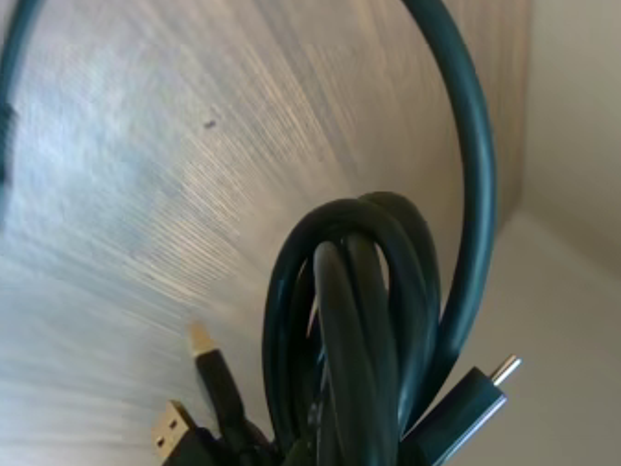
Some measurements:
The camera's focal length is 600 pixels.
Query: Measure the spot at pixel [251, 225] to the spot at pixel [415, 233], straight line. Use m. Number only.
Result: 0.318
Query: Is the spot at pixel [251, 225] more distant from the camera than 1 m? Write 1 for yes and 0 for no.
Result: 0
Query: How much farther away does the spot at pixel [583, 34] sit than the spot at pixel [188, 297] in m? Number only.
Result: 0.109
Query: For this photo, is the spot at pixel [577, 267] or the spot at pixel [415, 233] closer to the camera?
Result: spot at pixel [415, 233]
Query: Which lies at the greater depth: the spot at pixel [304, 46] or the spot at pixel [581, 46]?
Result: spot at pixel [581, 46]
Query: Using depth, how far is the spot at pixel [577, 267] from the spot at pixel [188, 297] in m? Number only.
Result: 0.711
